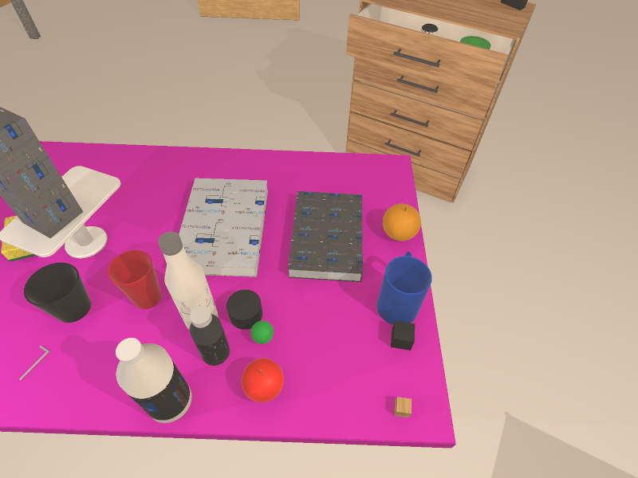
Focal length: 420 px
Prompt: Checking: how far is the surface at x=324, y=269 from my camera right now? (in m) No need to be exact.
Response: 0.80

Prompt: Checking: how far is the cylinder at x=244, y=309 from my camera right now? (in m) No need to be exact.
Response: 0.74

Prompt: Checking: how far is the surface at x=127, y=242 from my camera right now? (in m) No need to be exact.
Response: 0.87

Prompt: Checking: how far is the cup at x=56, y=288 from my camera right now? (in m) No need to be exact.
Response: 0.76

